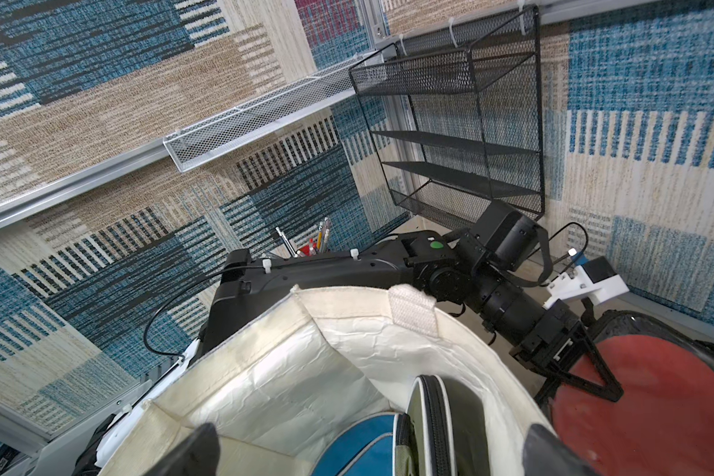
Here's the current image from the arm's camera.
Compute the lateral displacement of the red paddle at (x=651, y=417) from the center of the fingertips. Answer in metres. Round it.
right: 0.31 m
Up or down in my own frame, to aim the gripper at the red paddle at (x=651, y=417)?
down
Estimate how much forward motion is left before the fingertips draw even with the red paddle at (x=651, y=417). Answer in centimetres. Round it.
18 cm
